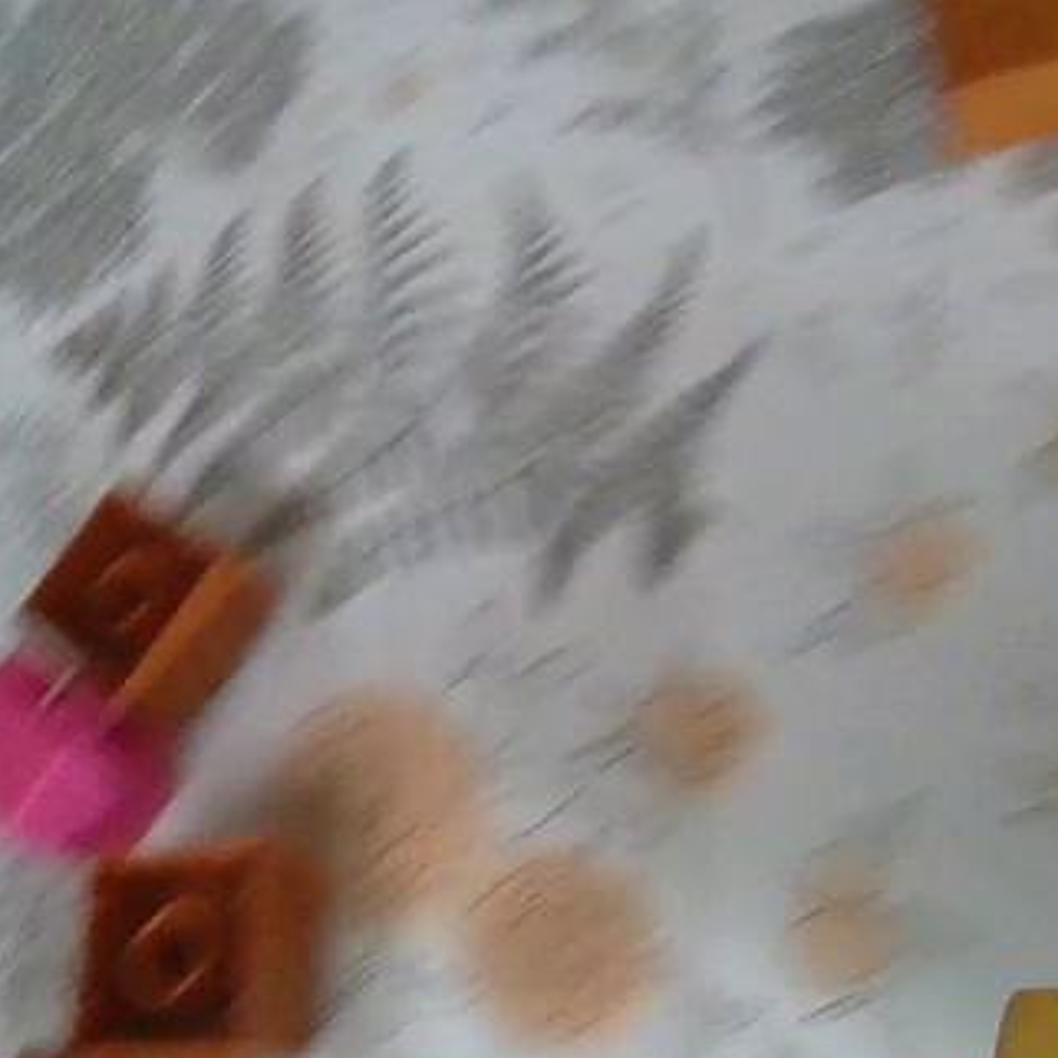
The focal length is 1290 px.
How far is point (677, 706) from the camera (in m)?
0.206
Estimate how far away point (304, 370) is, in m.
0.261
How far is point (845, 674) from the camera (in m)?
0.199
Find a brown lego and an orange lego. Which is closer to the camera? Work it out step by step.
Brown lego: at (156, 608), depth ≈ 22.3 cm
Orange lego: at (199, 934), depth ≈ 19.5 cm
Comparison: 19.5 < 22.3
Closer to the camera: orange lego
